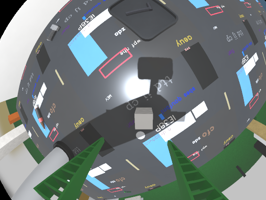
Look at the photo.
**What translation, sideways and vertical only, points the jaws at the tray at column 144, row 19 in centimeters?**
right by 1.2 cm, up by 22.0 cm

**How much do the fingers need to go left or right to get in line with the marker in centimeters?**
left by 33.8 cm

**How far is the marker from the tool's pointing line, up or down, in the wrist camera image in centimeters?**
up by 0.7 cm

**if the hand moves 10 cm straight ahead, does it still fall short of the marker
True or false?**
false

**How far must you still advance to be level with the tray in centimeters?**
7.5 cm

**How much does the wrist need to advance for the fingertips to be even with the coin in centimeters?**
7.9 cm

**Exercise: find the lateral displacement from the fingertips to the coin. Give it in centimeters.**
right by 0.3 cm

